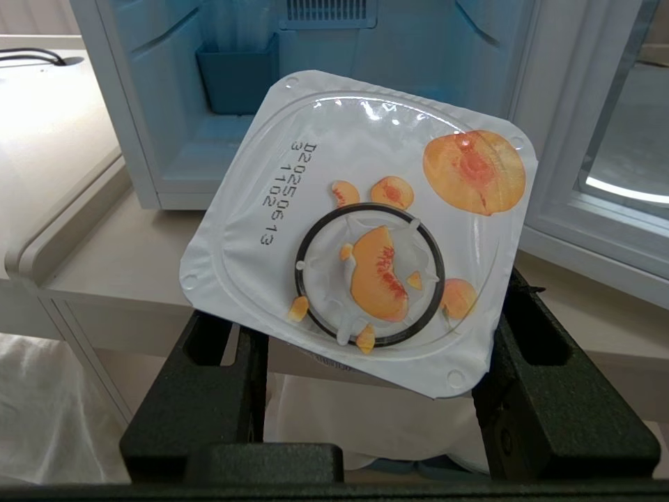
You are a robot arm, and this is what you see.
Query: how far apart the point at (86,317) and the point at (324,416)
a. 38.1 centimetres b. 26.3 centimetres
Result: a.
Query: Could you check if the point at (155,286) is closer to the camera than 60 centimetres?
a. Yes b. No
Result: a.
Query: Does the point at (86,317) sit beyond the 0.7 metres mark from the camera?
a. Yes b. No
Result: b.
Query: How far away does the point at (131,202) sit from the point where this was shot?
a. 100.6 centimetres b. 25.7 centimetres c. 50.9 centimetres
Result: c.
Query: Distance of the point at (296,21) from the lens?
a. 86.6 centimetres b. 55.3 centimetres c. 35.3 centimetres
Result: b.
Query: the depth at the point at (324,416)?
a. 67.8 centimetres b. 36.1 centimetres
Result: a.
